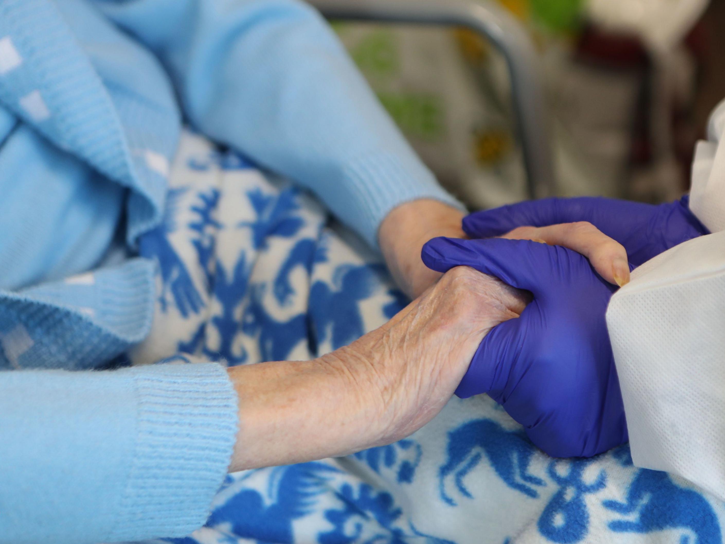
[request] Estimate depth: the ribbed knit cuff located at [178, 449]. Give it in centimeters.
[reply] About 45.7 centimeters
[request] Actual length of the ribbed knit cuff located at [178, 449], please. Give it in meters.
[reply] About 0.090 meters
